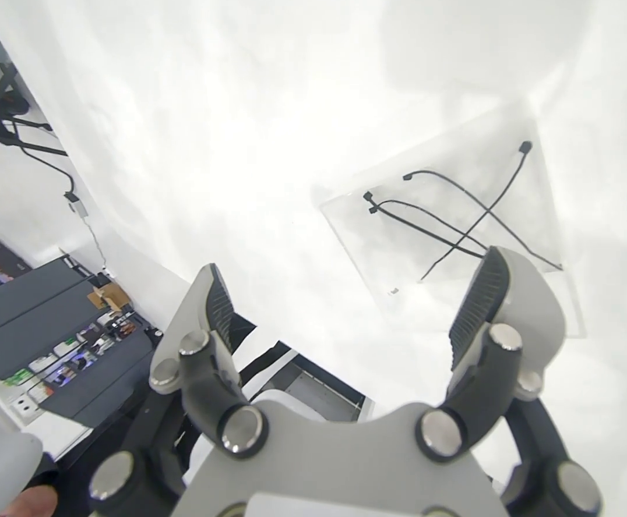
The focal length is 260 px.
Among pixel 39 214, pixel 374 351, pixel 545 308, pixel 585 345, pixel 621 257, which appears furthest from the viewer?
pixel 39 214

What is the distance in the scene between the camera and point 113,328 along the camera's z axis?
4.124 metres

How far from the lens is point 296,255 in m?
0.245

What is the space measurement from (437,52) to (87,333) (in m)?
5.094

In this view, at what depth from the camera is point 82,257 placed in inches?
151.55

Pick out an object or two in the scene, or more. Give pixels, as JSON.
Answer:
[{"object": "clear tray", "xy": [391, 274]}]

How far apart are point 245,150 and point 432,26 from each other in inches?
5.76

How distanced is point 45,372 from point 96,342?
1.762ft

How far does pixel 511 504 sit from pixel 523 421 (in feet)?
0.064

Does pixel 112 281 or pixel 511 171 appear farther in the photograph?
pixel 112 281

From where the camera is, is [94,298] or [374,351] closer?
[374,351]

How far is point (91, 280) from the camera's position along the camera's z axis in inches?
163.38

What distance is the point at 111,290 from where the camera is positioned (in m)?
4.002

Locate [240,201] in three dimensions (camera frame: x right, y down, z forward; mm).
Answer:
(-65, -53, 244)

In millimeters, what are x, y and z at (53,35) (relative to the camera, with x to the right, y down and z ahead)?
(-232, -203, 254)

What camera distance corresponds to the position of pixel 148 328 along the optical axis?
4192 millimetres

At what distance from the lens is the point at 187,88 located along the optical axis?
0.199 metres

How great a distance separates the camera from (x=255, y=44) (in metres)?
0.148
